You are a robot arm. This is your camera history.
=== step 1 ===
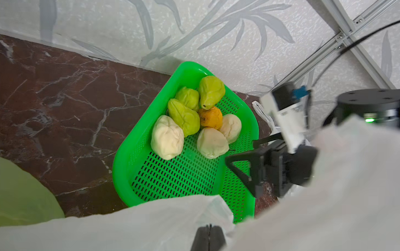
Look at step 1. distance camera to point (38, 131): 0.313 m
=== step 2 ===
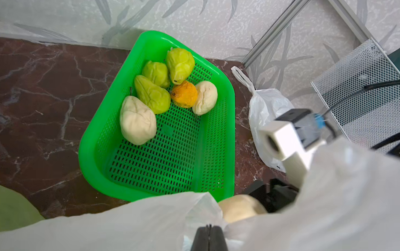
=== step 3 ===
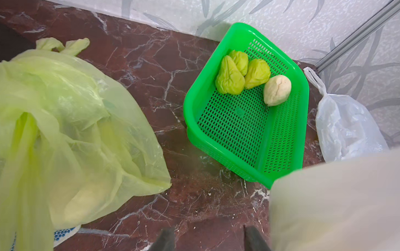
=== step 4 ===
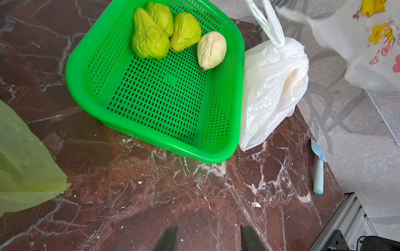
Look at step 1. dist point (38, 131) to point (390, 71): 0.937 m
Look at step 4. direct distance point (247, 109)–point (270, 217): 0.241 m
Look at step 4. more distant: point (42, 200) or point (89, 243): Point (89, 243)
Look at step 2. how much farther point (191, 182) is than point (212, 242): 0.342 m
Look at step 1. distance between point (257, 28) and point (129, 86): 0.408 m
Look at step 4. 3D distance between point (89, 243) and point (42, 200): 0.088 m
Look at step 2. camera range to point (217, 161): 0.411 m
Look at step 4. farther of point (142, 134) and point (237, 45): Point (237, 45)
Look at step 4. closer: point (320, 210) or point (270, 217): Point (270, 217)
